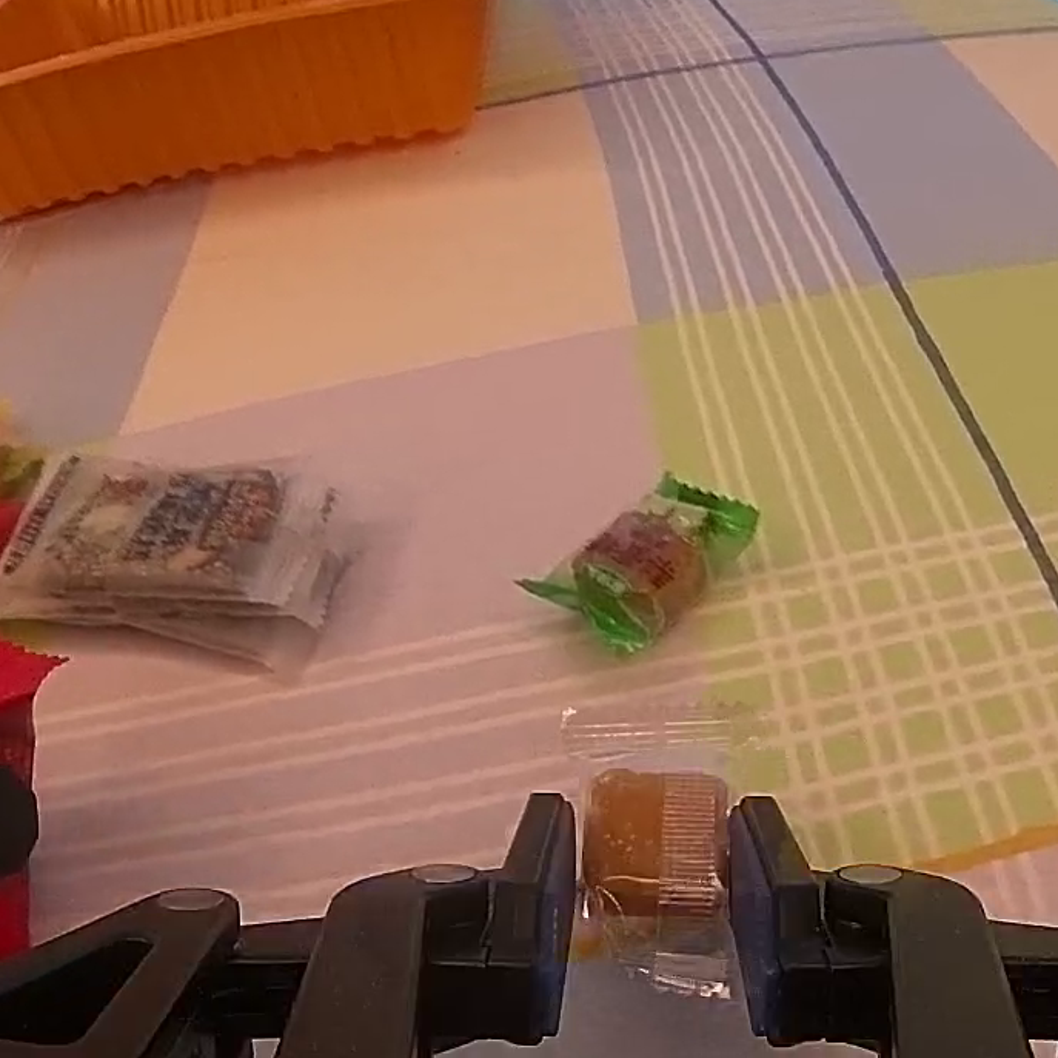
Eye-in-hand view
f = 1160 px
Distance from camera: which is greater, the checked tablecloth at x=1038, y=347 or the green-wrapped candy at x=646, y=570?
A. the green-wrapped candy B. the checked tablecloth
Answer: B.
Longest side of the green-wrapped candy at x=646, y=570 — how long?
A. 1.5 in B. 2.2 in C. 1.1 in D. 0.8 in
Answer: A.
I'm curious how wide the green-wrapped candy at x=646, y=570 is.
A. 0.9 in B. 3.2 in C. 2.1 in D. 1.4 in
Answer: A.
